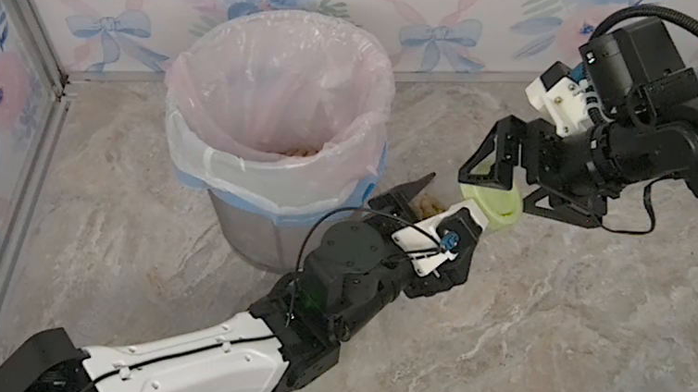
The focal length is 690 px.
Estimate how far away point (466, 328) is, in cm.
93.9
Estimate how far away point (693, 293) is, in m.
0.974
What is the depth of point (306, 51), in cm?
92.1
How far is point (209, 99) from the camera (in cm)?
90.5
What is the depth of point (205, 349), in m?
0.546
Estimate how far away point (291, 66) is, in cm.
93.4
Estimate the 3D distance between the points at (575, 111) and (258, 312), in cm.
35.2
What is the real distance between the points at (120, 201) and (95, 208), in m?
0.038
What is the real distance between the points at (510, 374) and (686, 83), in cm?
50.1
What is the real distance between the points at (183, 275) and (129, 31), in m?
0.459
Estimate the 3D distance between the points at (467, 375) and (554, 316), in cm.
15.3
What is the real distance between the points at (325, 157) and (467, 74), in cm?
59.1
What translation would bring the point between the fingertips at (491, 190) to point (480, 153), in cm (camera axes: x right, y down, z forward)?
-2.0, -3.9, -5.0
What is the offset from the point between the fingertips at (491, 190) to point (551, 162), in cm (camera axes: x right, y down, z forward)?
3.5, -3.1, -9.2
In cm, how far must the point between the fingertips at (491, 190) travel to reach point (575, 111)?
11.8
